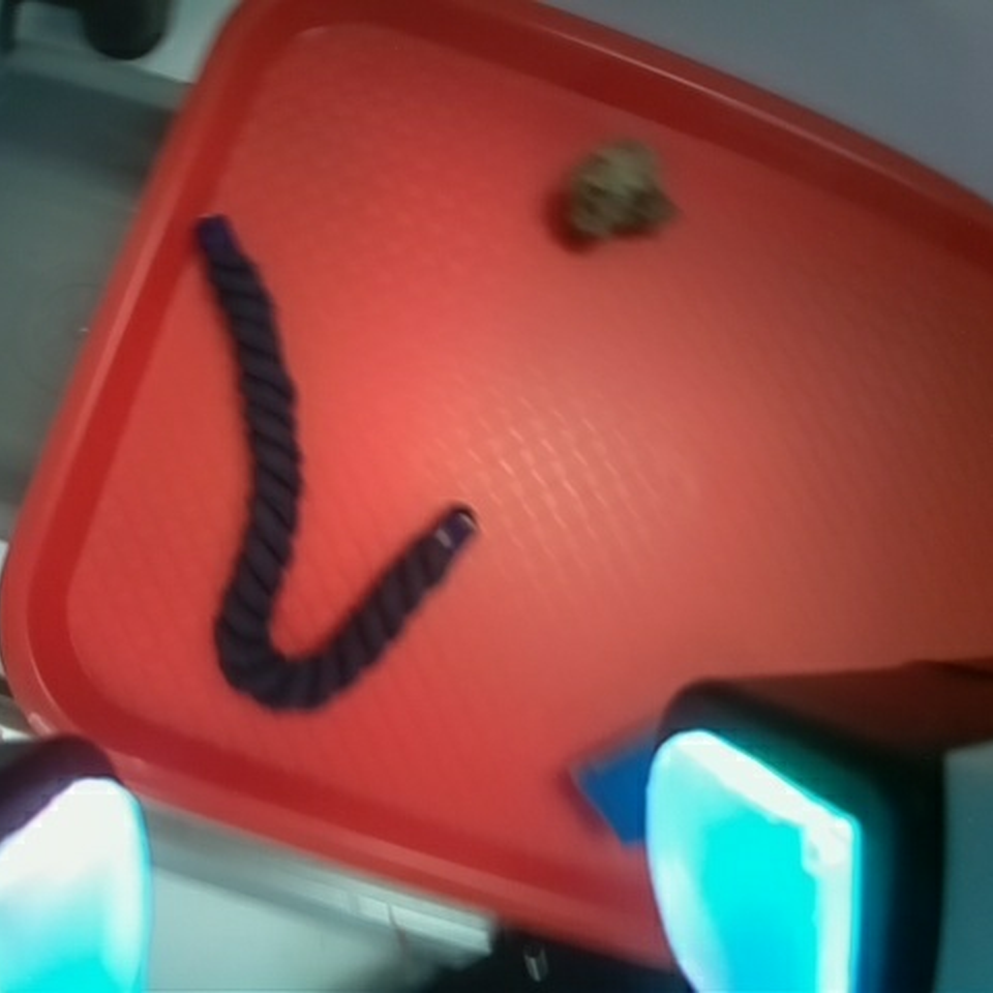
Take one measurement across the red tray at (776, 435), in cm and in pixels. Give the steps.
Real span ≈ 29.5 cm
Edges: (438, 892), (741, 82)
Span in pixels = √((741 − 438)² + (892 − 82)²) = 865 px
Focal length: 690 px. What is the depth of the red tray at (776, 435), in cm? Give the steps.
Depth = focal length × real span / span in pixels = 690 × 29.5 / 865 = 23.5 cm
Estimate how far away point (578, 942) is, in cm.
21.4
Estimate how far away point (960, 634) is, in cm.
23.7
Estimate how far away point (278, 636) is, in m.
0.220
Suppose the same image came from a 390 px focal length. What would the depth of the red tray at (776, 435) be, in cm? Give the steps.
Depth = focal length × real span / span in pixels = 390 × 29.5 / 865 = 13.3 cm
